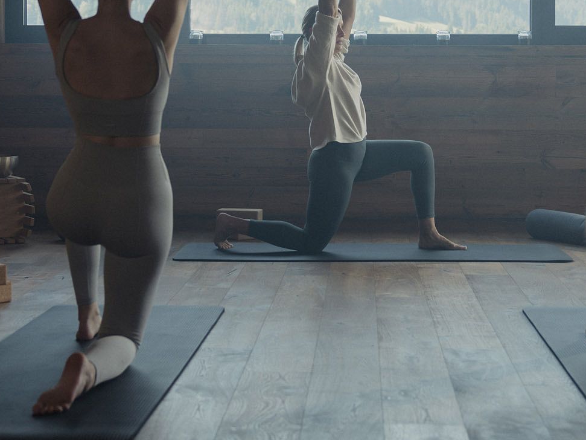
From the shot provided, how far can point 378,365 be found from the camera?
2.77 metres

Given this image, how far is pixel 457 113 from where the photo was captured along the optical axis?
228 inches

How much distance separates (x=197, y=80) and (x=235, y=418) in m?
3.78

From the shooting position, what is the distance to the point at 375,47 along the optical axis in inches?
228

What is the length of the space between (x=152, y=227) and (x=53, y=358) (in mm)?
578

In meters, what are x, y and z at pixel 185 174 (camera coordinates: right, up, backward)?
(-0.66, 0.28, -5.87)

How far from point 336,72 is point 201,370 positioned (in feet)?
6.47

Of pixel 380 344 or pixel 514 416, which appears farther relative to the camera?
pixel 380 344

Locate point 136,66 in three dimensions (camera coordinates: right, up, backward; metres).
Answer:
(-0.41, 0.40, -2.47)

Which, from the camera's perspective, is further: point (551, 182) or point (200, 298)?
point (551, 182)

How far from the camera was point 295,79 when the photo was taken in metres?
4.32

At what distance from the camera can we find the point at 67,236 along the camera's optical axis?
2.68 m

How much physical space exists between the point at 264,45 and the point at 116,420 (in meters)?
3.91

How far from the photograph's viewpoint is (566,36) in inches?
230

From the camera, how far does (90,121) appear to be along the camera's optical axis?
2.52 meters

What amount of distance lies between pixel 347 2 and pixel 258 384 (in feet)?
7.59

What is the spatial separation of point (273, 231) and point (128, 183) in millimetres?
2151

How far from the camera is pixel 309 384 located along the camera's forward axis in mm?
2595

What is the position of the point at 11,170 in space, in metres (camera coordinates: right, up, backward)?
(-1.53, 0.27, -5.24)

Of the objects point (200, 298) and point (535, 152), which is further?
point (535, 152)

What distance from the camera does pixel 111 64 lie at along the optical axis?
2.47 m

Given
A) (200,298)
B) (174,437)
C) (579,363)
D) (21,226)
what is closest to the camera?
(174,437)

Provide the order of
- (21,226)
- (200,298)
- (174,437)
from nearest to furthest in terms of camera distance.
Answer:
1. (174,437)
2. (200,298)
3. (21,226)
